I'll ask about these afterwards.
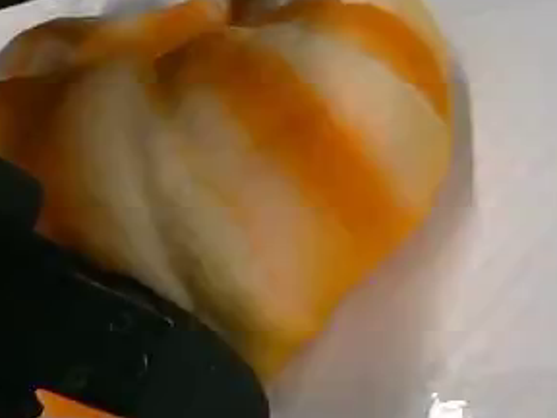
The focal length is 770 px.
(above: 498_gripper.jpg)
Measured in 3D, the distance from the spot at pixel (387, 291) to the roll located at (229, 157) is 3.8 centimeters.
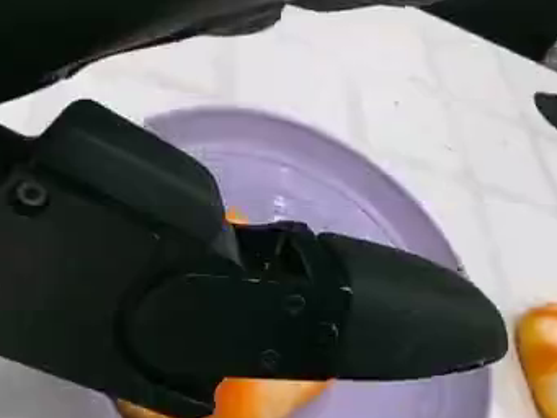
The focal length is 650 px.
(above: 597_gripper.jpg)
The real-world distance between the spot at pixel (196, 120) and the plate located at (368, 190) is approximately 10.0 centimeters.
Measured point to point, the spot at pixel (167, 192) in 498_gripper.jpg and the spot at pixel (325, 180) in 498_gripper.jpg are 2.5 centimeters apart.
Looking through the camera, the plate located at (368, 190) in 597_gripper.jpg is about 34.7 centimeters away.
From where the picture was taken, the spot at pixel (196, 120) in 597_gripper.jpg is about 31.2 centimeters away.
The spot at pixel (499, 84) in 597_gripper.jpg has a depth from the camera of 55.7 centimeters.
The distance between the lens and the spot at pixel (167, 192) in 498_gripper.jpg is 11.6 centimeters.
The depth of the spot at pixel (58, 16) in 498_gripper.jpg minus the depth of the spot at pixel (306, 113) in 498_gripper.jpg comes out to 10.6 centimeters.
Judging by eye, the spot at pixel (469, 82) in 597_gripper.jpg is 53.2 centimeters from the camera.
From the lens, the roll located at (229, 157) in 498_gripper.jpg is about 11.9 centimeters away.
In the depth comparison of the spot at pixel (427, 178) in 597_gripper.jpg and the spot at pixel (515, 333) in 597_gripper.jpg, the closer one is the spot at pixel (515, 333) in 597_gripper.jpg.
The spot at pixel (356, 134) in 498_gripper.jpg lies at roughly 12.3 centimeters from the camera.
